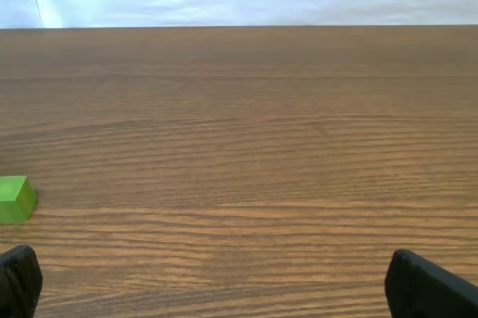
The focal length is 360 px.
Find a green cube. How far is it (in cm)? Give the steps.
Pixel: (9, 199)
Edge pixels: (8, 176), (8, 223)
Apparent size = 223 - 176 = 47 px
Actual size ~ 3.7 cm
Depth = focal length * actual size / apparent size = 360 * 3.7 / 47 = 28.3 cm
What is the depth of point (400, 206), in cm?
29.2
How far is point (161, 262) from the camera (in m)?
0.252
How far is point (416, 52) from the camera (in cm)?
51.4
